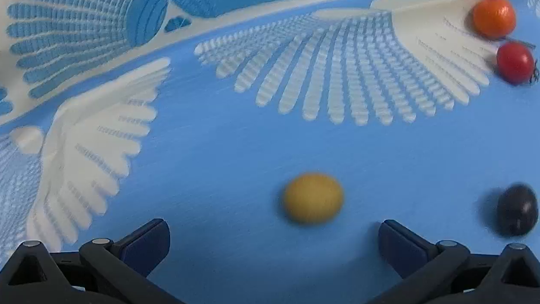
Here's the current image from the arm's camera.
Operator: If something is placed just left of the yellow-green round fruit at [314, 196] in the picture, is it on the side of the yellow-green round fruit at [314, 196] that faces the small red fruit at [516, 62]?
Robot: no
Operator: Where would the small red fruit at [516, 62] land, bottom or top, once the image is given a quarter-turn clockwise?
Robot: bottom
